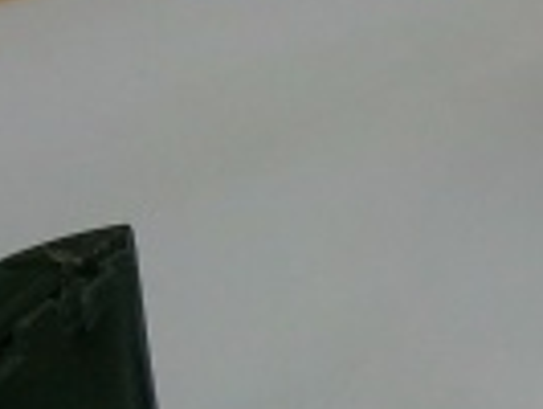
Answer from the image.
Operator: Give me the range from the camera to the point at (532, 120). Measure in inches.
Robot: It's roughly 11.2 in from the lens.
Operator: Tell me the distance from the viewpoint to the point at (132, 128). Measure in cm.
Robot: Close to 31.1 cm.
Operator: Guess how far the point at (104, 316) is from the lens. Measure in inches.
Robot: 3.5 in, roughly.
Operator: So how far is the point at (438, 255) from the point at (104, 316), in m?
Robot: Somewhere around 0.167 m.
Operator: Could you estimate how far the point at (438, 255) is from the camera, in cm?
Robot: I'd estimate 24.3 cm.
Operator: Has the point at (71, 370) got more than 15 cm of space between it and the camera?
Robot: no
